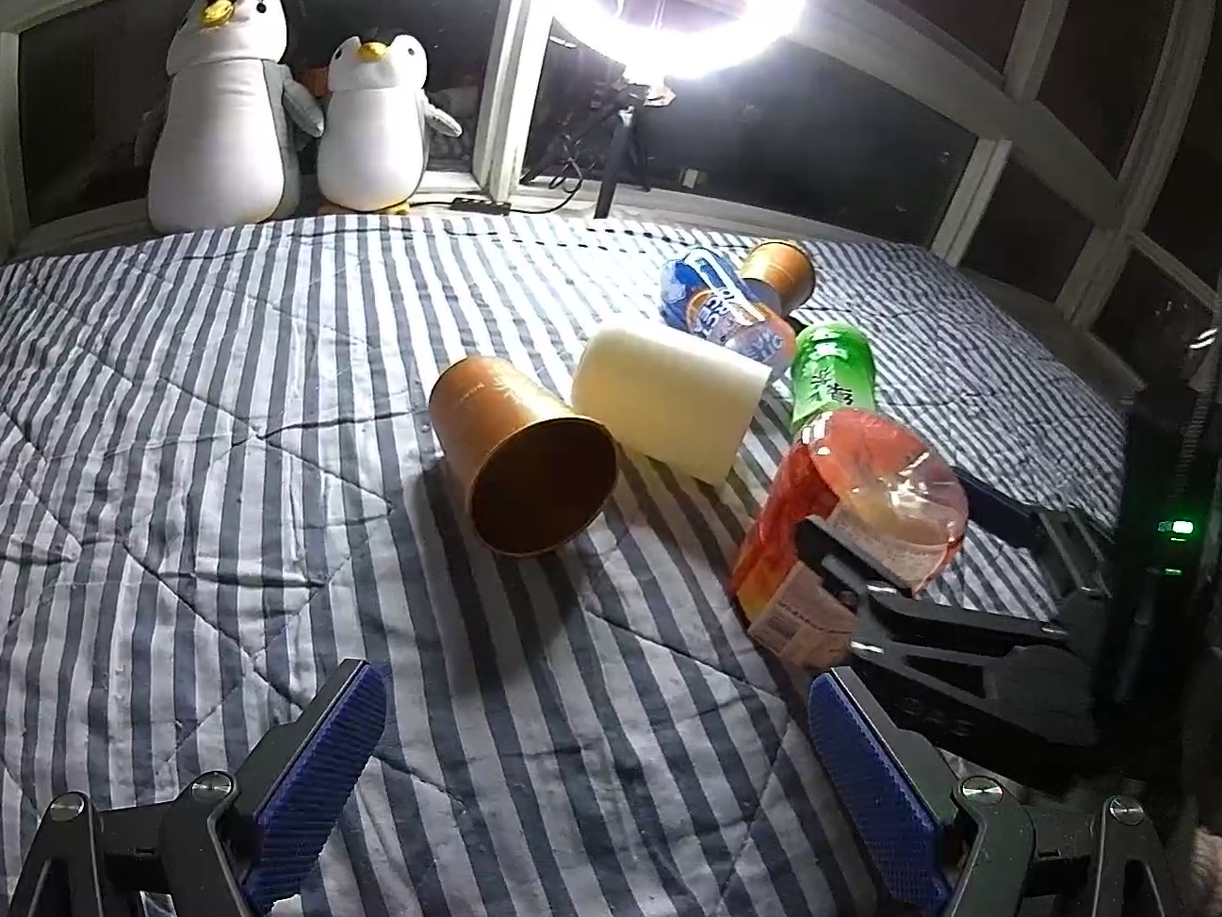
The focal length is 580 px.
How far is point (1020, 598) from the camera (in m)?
0.32
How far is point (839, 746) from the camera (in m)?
0.10
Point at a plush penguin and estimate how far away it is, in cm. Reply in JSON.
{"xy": [372, 151], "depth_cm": 49.0}
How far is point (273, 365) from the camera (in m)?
0.33
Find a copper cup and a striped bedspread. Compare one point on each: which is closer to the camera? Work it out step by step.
Copper cup: pixel (535, 469), depth: about 27.8 cm
Striped bedspread: pixel (173, 491), depth: about 24.0 cm
Comparison: 24.0 < 27.8
Closer to the camera: striped bedspread
